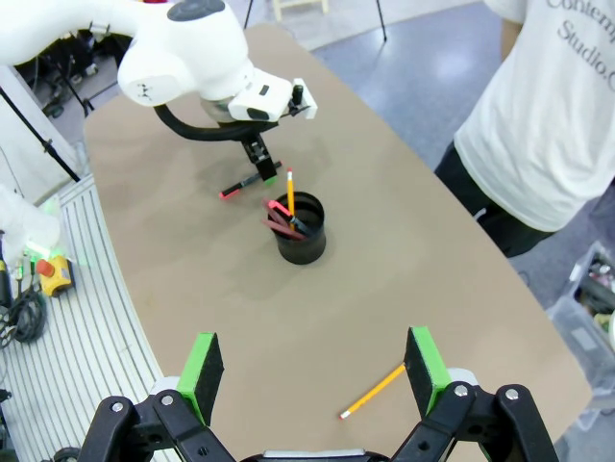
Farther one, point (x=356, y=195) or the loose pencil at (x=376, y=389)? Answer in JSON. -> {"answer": "point (x=356, y=195)"}
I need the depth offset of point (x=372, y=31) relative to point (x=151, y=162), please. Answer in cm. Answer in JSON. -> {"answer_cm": 158.8}
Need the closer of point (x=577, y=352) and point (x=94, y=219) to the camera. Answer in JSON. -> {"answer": "point (x=94, y=219)"}
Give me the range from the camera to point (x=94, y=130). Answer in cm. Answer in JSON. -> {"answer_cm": 75.3}
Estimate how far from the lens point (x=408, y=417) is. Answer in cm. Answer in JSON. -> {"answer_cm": 46.9}
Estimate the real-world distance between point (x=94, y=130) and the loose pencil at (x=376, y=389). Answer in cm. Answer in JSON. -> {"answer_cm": 86.7}
